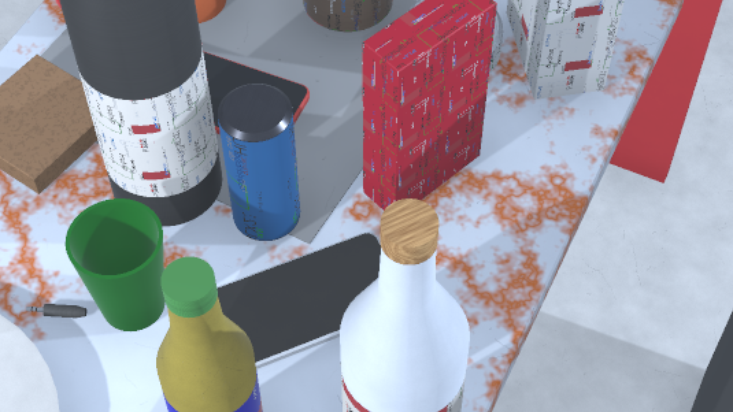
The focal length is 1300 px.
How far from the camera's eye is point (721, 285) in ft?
5.683

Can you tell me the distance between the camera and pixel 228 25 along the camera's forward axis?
1.147 meters

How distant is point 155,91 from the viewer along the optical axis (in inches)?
35.19

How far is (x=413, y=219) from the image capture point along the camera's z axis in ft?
2.180

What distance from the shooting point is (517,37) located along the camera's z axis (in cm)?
112.9

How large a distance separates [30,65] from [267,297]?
11.84 inches

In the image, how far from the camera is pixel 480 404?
0.937 meters

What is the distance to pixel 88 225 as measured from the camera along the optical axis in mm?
933

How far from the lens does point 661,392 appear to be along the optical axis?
1641 mm

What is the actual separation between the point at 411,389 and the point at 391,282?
0.260ft

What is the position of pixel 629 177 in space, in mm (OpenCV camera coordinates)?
(373, -41, 1836)

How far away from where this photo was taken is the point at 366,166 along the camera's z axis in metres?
1.010

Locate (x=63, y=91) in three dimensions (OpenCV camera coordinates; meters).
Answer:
(-0.249, -0.095, 1.076)

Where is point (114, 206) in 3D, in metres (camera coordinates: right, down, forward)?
(-0.180, 0.000, 0.932)
